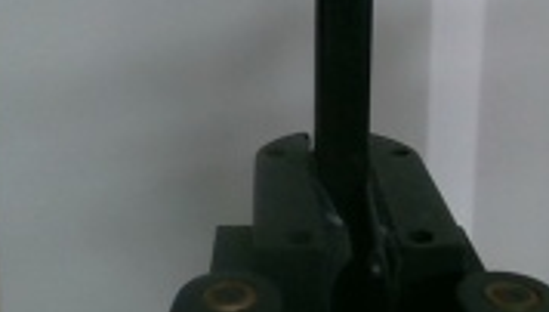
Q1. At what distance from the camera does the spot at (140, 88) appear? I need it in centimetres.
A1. The spot at (140, 88) sits about 18.0 centimeters away.

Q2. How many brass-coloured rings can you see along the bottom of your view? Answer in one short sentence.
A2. There are two brass-coloured rings.

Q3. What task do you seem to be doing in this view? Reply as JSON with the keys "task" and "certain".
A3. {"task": "holding a long, straight dark object between the gripper's jaws", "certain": false}

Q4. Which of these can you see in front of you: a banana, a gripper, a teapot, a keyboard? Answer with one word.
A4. Gripper

